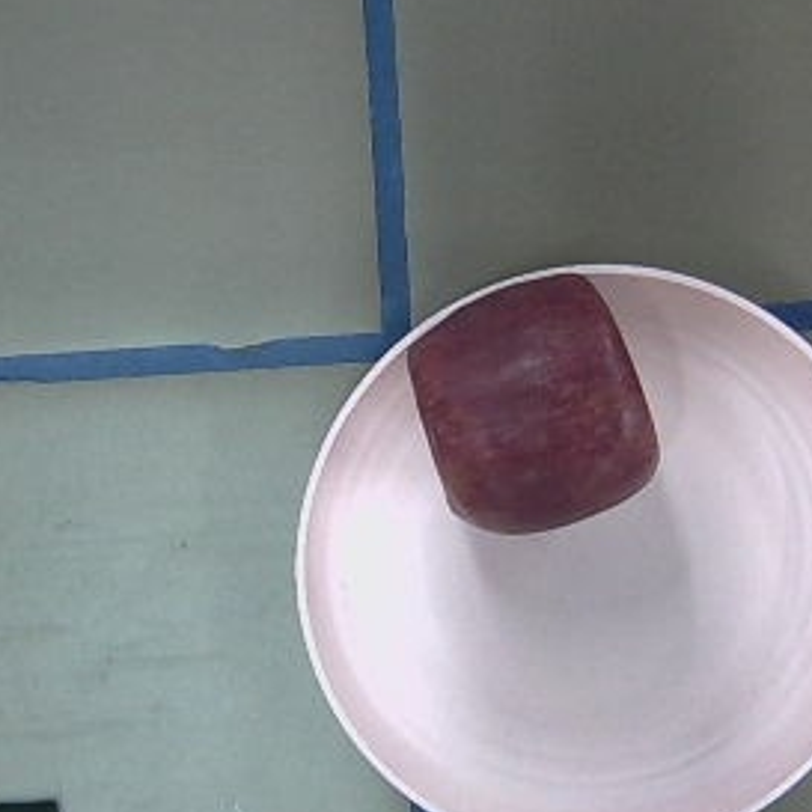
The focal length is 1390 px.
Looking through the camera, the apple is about 15.5 in away.
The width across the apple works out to 2.4 in.
